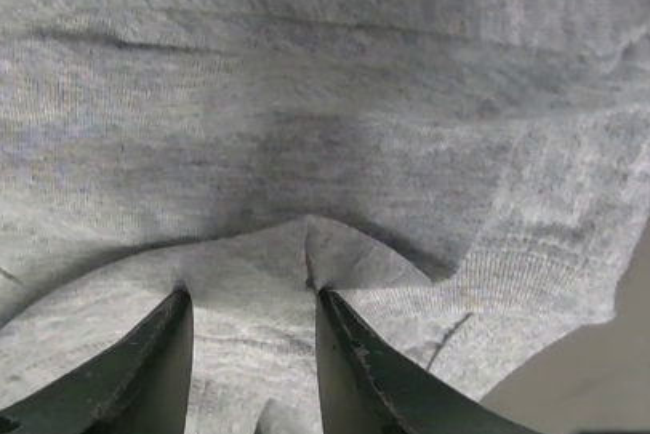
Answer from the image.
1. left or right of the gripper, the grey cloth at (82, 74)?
Left.
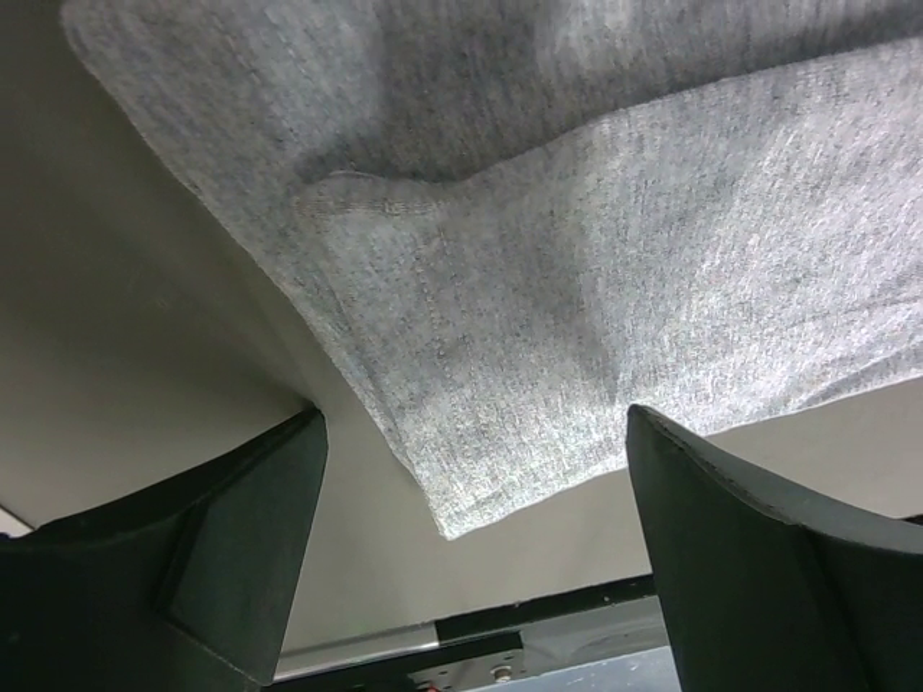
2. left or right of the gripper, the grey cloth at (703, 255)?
Right.
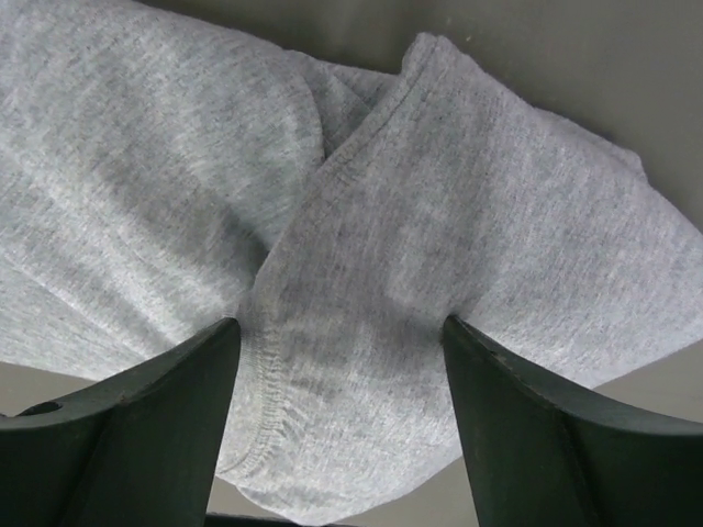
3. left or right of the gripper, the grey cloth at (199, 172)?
Left.
